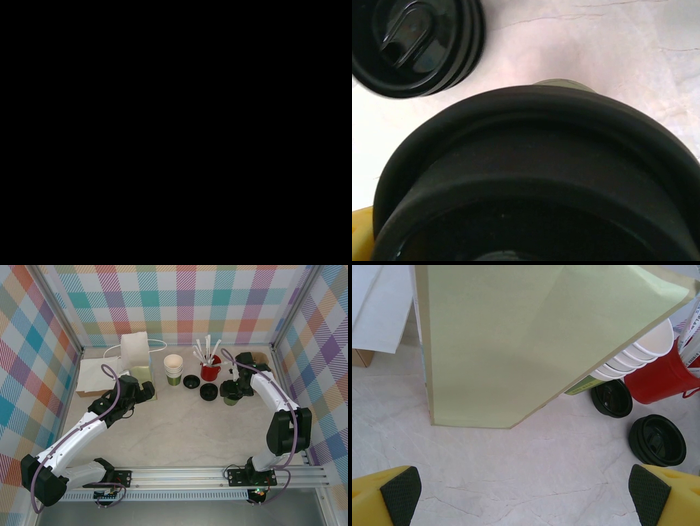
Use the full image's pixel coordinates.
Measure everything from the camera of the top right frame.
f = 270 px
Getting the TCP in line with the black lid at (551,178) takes 0.00 meters right and 0.04 meters up.
